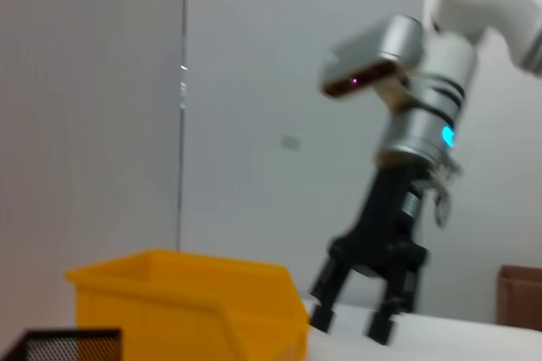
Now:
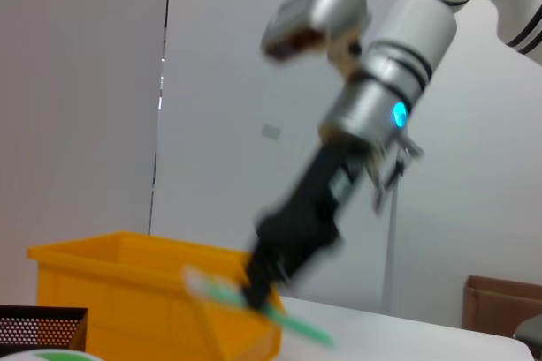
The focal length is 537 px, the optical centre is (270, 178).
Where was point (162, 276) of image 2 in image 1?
[189, 293]
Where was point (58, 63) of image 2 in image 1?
[82, 92]
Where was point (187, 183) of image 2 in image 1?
[211, 195]
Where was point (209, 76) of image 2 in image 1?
[225, 91]
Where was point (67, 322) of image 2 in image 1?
[105, 342]
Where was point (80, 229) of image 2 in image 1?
[111, 248]
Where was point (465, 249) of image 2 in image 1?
[495, 239]
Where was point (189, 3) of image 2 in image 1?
[202, 21]
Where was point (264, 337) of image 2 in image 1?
[290, 344]
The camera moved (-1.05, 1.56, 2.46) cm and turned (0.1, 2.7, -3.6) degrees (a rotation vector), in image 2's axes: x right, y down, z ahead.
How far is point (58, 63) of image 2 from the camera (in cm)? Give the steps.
In image 1: (82, 92)
Lens distortion: small
With the camera's turn undone = (82, 92) rotated by (-0.1, -2.7, 3.6) degrees = (59, 79)
Parallax in y = 79 - 63 = 16 px
Pixels from centre = 79 - 178 = -99 px
Depth = (focal length * move down - pixels from centre * move ahead) / parallax = (537 * 1.56 - (-99) * 2.46) / 16 = (837.72 - (-243.54)) / 16 = 1081.26 / 16 = 67.6 cm
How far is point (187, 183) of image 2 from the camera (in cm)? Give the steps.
In image 1: (211, 195)
Lens distortion: small
With the camera's turn undone = (211, 195) rotated by (-0.1, -2.7, 3.6) degrees = (184, 191)
Parallax in y = 191 - 183 = 8 px, too small to triangulate
Depth ~ 91.9 cm
